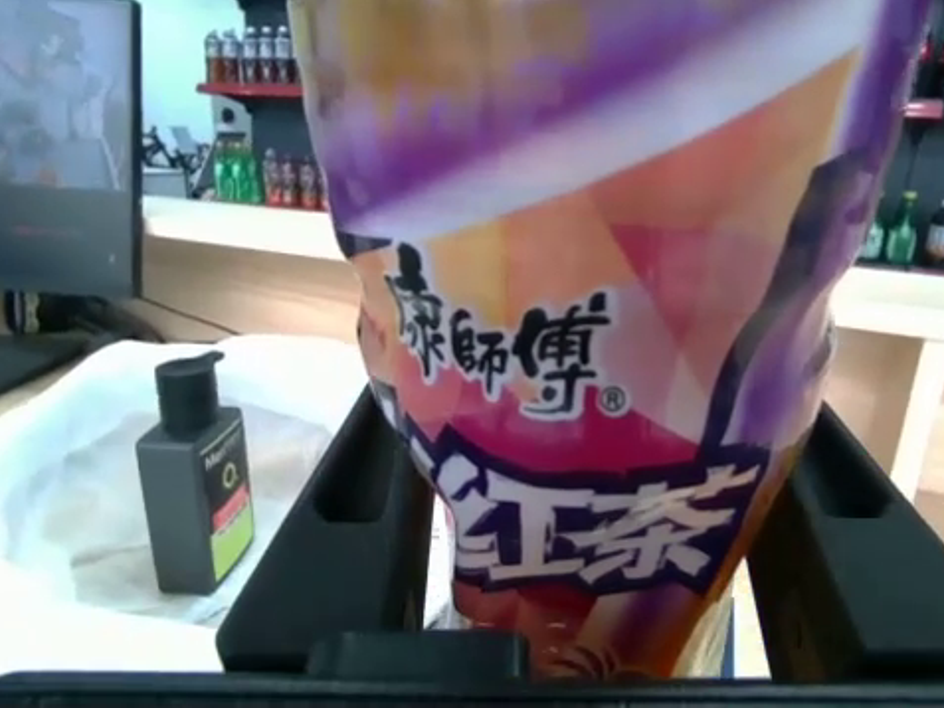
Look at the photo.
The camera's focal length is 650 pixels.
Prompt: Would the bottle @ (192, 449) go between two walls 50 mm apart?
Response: No.

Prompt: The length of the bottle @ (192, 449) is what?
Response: Approx. 137 mm.

